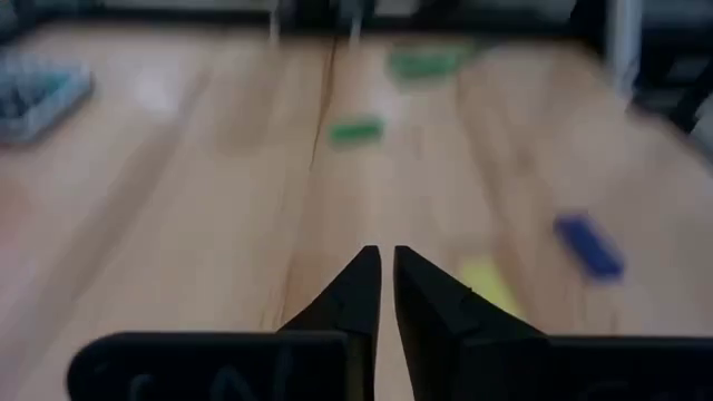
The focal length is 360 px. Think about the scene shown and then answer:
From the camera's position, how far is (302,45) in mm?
473

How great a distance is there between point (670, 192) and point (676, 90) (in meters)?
0.36

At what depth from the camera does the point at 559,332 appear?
0.20m

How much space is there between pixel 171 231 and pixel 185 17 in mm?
411

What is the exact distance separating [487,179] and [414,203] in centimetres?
6.8

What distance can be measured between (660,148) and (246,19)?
0.51m

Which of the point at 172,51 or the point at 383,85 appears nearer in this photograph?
the point at 383,85

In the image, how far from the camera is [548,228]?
25.1 cm

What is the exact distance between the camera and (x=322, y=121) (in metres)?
0.34

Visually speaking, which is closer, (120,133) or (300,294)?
(300,294)

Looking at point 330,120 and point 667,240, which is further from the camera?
point 330,120

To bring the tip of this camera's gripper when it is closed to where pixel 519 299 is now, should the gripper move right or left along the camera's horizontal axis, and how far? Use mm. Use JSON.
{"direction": "right", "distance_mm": 84}

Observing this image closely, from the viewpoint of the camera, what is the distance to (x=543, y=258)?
0.761ft

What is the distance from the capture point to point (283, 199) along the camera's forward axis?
0.26 m

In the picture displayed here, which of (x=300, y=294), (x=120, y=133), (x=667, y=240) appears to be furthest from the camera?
(x=120, y=133)

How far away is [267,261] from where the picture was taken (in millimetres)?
223

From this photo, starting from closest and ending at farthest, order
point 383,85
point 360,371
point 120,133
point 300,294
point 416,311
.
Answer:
point 360,371
point 416,311
point 300,294
point 120,133
point 383,85

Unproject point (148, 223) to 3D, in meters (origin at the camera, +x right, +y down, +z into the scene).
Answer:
(-0.142, 0.013, 0.241)

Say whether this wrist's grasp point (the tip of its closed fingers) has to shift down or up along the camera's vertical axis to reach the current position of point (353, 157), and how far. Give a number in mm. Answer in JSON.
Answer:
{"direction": "up", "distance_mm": 58}

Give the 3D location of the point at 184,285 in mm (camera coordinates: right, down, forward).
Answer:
(-101, 48, 208)

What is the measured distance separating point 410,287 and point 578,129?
13.44 inches

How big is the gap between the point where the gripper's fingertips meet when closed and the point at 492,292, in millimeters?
124

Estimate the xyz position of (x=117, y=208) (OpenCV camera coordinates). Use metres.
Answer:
(-0.169, 0.003, 0.250)

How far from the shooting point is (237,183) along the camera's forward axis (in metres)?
0.27

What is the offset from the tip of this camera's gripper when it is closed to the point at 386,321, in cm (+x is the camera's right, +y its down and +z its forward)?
(0.5, 4.5, 8.7)

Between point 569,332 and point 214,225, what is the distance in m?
0.23

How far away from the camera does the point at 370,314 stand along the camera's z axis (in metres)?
0.07
